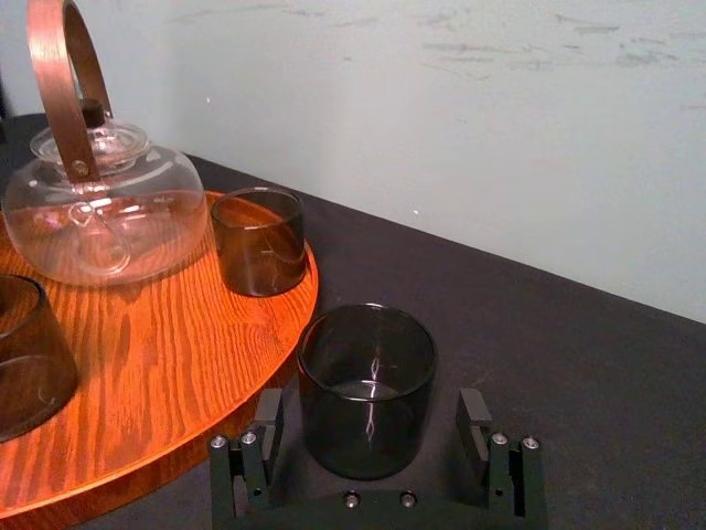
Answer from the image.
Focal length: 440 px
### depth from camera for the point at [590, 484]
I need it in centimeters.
20.6 cm

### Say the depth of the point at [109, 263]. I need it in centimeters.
29.5 cm

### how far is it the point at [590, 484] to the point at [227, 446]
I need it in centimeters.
17.2 cm

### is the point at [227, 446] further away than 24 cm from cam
no

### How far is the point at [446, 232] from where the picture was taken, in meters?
0.411 m

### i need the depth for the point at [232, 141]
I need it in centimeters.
52.5 cm

